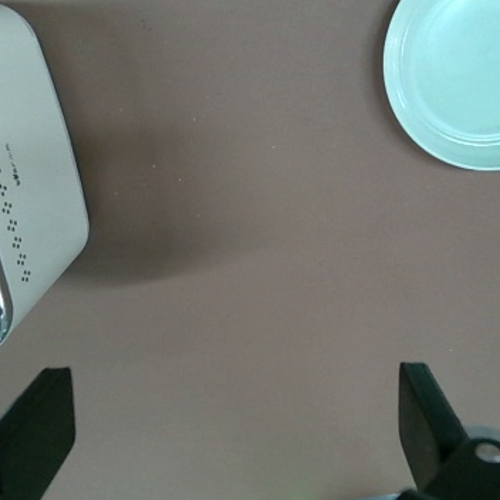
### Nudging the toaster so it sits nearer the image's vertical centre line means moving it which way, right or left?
right

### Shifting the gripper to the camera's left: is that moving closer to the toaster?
yes

